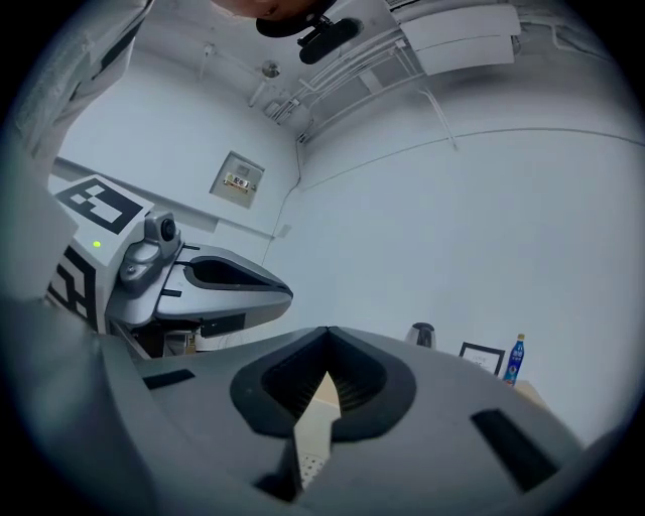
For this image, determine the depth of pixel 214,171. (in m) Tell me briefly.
Roughly 1.26 meters from the viewpoint.

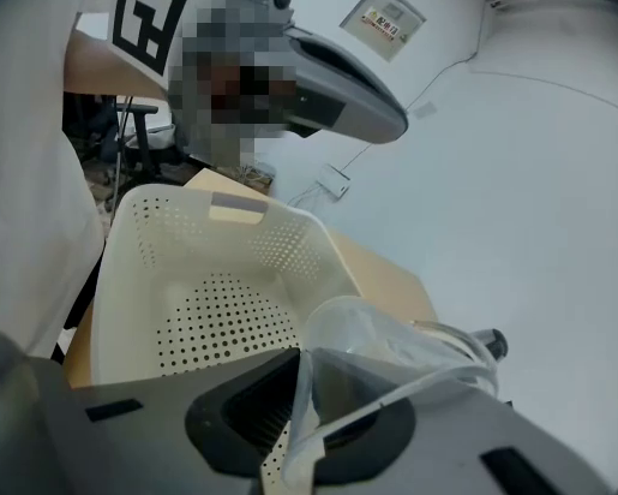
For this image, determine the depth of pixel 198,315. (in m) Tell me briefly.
Roughly 0.23 meters from the viewpoint.

